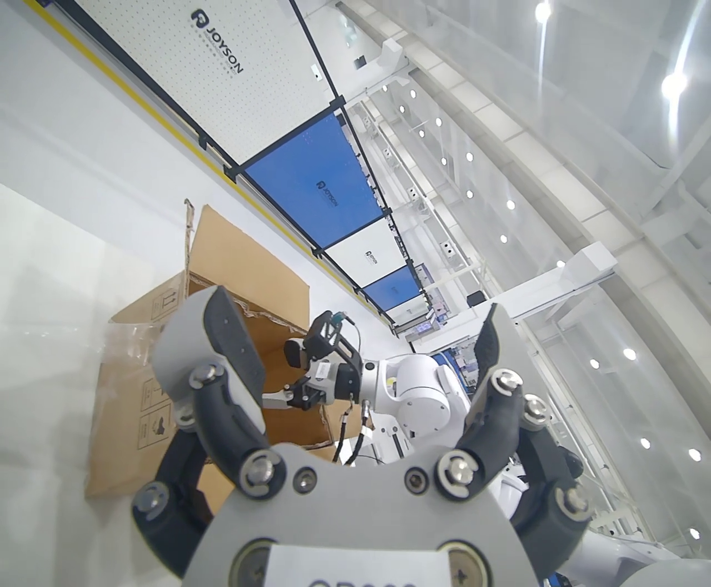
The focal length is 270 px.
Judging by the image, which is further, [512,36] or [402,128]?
[402,128]

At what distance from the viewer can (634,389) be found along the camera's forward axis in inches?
248.29

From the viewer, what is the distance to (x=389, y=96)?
9.618 metres

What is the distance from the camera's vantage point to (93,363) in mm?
334

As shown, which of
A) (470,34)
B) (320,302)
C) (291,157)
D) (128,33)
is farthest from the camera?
(470,34)

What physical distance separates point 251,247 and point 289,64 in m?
2.022

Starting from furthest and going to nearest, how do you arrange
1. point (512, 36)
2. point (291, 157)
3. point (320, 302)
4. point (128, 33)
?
point (512, 36)
point (320, 302)
point (291, 157)
point (128, 33)

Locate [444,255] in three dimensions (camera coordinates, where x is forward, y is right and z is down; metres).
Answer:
(8.220, 2.572, -1.169)

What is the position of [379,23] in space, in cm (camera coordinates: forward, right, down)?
(847.9, 58.5, -921.6)

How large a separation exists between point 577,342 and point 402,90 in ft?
33.755

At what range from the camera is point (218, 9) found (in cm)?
140.1

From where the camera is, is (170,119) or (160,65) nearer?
(160,65)

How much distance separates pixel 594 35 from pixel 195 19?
759.6 centimetres

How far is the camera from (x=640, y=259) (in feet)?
19.105

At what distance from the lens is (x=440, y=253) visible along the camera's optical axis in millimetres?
8225

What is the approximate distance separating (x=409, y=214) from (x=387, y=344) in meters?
4.957

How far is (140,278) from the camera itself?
450 mm

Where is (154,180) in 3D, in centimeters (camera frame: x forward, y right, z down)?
(141.3, -115.2, -62.6)

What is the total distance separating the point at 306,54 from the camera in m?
1.763

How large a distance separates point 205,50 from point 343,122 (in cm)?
109.1

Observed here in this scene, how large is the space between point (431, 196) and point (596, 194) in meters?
4.605

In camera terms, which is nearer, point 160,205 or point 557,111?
point 160,205

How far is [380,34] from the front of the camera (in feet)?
27.577
